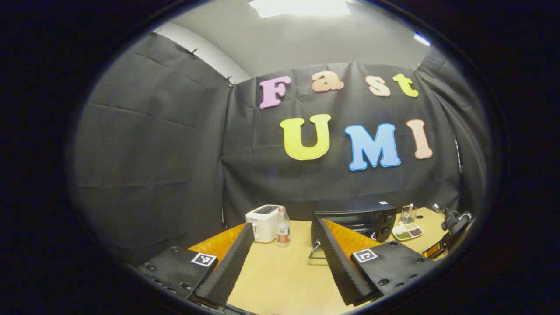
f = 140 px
The distance between the camera and the small bottle near [283, 226] comes out to 53 centimeters.
Of the two, the spot at pixel [199, 206] and the spot at pixel [224, 111], the farther is the spot at pixel [224, 111].
The spot at pixel [288, 155] is more remote from the camera than the spot at pixel [257, 214] by 32 centimeters.
The spot at pixel [326, 71] is at a depth of 99 centimeters.
The spot at pixel [301, 173] sits 88 centimeters from the camera.
The direct distance between the small bottle near [283, 226] and the spot at pixel [326, 71] works out to 139 centimeters.
